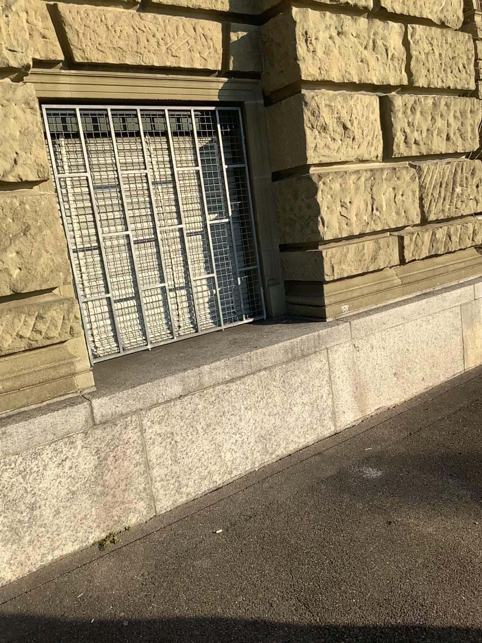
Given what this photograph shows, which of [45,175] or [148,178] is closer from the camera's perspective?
[45,175]

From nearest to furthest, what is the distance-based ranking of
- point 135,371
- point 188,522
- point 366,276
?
point 188,522 < point 135,371 < point 366,276

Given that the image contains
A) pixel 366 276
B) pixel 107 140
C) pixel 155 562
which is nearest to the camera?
pixel 155 562

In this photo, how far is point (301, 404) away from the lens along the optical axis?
3.40 m

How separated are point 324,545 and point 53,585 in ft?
4.02

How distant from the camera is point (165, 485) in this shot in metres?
2.87

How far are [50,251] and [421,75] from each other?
3178 mm

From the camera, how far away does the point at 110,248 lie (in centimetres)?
342

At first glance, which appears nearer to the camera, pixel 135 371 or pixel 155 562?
pixel 155 562

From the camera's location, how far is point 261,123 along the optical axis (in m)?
3.80

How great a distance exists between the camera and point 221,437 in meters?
3.06

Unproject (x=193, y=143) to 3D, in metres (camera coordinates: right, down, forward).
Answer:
(-0.32, -1.17, 3.64)

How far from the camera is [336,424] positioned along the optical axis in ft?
11.8

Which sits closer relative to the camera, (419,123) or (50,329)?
(50,329)

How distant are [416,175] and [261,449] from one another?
243 cm

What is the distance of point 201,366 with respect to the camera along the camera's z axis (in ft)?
9.64

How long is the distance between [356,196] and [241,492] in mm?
2161

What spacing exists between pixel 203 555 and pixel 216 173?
250 cm

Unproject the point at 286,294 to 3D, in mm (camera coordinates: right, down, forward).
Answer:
(341, -151, 3918)

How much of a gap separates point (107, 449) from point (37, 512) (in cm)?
42

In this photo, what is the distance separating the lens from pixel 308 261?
12.4 ft

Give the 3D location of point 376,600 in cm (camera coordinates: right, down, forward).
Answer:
(53, 110, 206)

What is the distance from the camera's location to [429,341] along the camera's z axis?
162 inches
